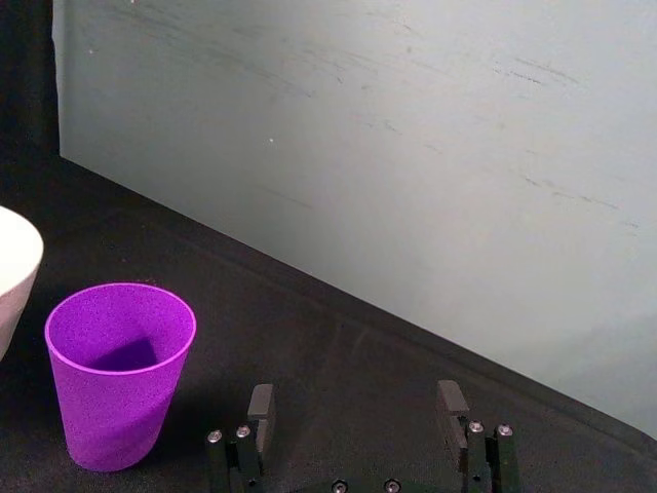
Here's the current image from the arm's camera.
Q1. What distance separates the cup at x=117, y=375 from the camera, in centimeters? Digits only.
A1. 16.4

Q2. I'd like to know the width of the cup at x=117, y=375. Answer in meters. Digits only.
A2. 0.056

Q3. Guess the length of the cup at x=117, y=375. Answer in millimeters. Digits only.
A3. 98

